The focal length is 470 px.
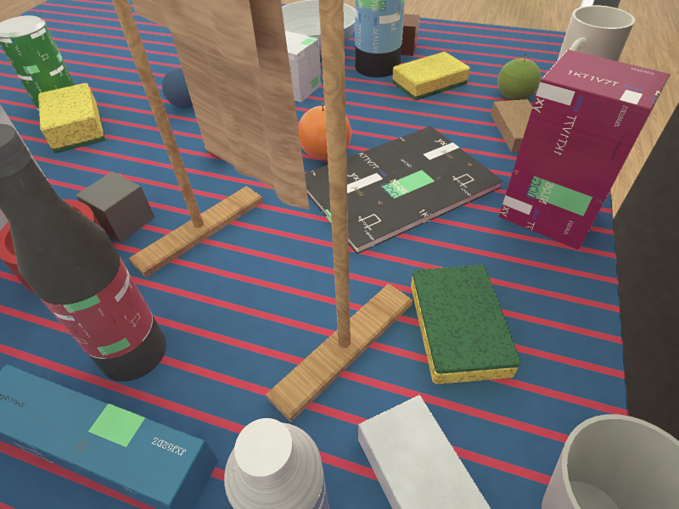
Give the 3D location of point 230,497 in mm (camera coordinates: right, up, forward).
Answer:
(-61, -136, 262)

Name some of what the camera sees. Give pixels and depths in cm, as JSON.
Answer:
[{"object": "bottle", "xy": [75, 270], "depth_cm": 31.2}, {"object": "block", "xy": [117, 205], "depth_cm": 50.2}, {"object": "sponge", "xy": [70, 118], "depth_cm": 63.3}, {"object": "box", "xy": [578, 143], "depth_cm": 42.8}]

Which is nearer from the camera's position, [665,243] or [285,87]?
[285,87]

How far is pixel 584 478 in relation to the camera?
33.9cm

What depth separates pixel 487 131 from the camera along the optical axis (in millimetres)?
654

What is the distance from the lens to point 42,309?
468 millimetres

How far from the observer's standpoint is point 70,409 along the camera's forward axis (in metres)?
0.350

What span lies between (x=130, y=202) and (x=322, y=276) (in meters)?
0.230

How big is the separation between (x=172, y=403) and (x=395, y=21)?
24.22 inches

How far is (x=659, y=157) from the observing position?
3.031 ft

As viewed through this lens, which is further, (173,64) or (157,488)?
(173,64)

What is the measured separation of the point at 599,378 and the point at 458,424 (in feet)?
0.435

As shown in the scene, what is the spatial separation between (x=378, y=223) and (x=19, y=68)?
566mm

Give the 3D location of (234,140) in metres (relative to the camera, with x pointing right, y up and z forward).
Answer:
(-0.083, 0.090, 0.368)

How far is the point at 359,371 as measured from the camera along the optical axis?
412 millimetres

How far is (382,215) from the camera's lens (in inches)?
20.84

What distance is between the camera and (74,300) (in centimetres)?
32.6

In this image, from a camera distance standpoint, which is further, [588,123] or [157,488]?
[588,123]
